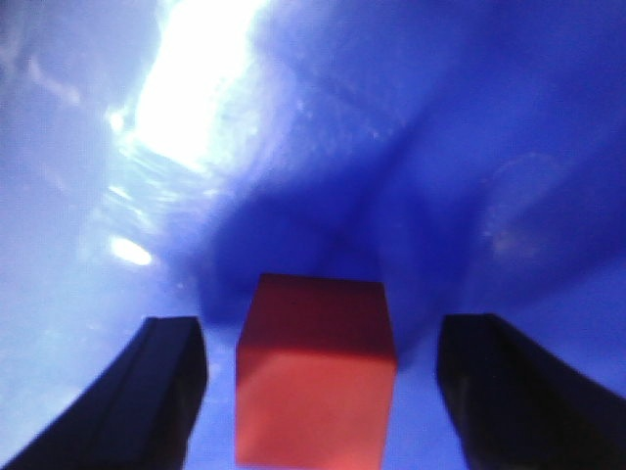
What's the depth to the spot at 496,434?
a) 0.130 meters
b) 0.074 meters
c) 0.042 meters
b
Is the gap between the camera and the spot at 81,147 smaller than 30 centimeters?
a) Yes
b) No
a
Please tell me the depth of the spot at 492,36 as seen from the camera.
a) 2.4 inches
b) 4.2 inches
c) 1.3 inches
b
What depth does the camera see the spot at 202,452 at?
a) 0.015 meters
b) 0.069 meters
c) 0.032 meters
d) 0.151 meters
d
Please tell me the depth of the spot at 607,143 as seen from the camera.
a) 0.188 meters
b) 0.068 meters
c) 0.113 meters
c
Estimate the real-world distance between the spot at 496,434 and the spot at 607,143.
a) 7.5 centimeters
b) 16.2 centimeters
a
